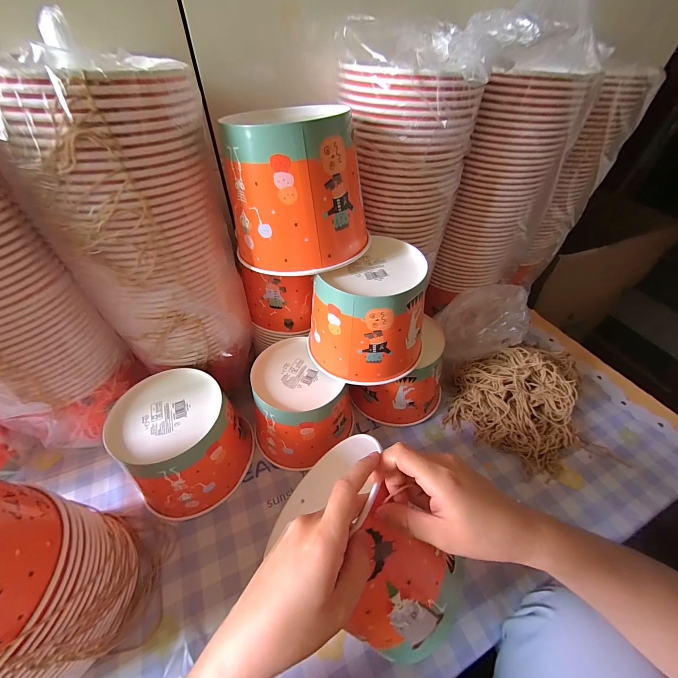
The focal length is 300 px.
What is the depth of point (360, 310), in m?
0.325
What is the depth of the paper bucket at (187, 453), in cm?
39.8
